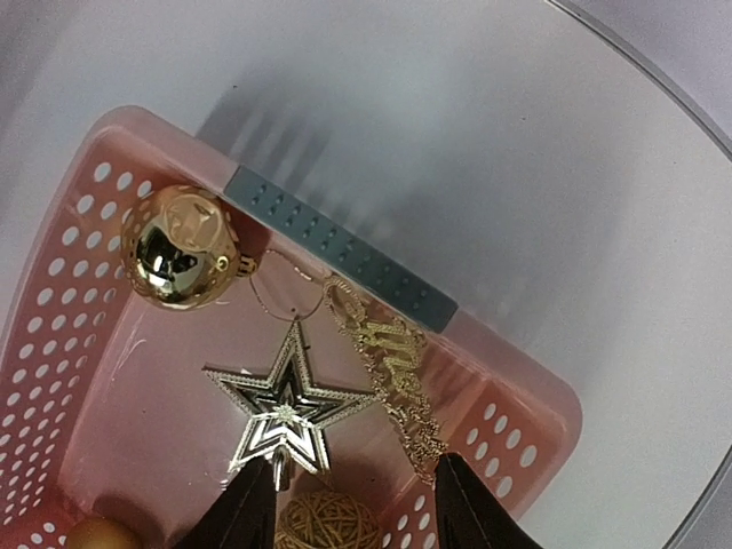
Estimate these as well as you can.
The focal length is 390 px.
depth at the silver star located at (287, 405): 19.4 centimeters
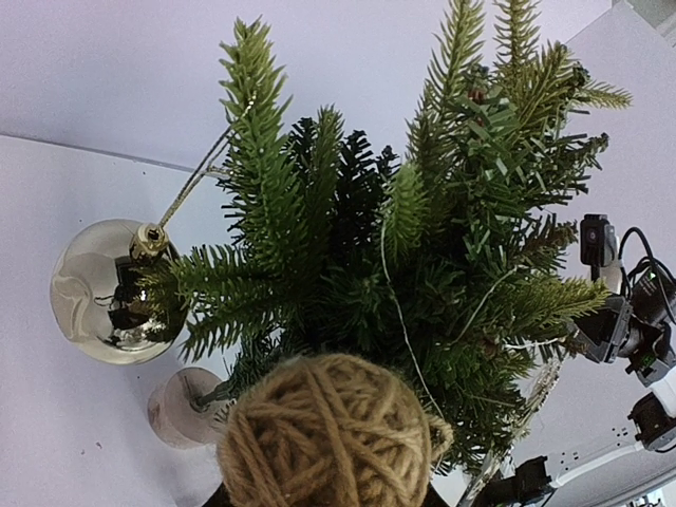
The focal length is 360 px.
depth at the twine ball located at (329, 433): 6.7 centimeters
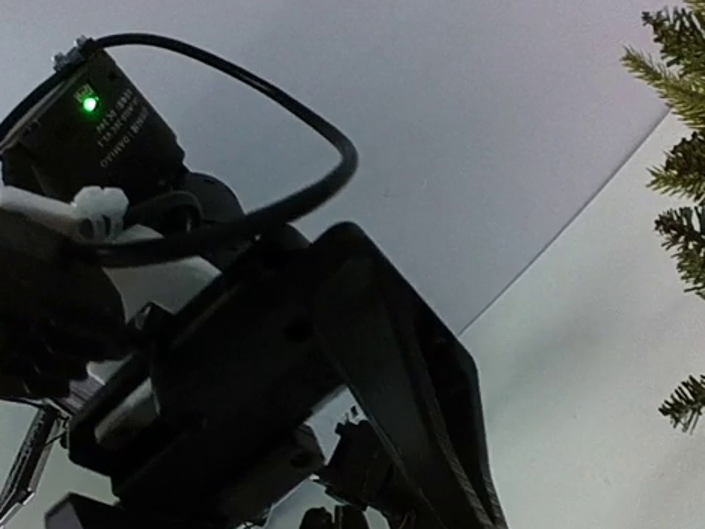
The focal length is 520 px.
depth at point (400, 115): 60.1 centimeters
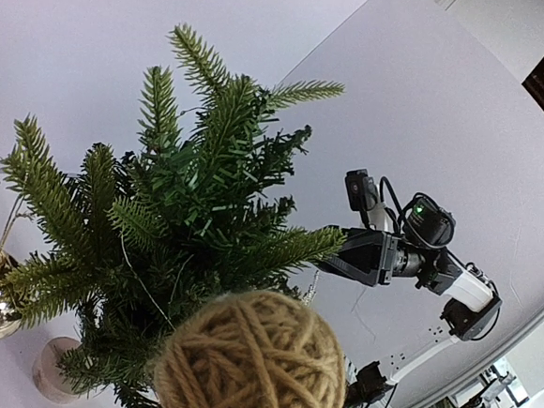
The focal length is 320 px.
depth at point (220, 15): 53.5 centimeters
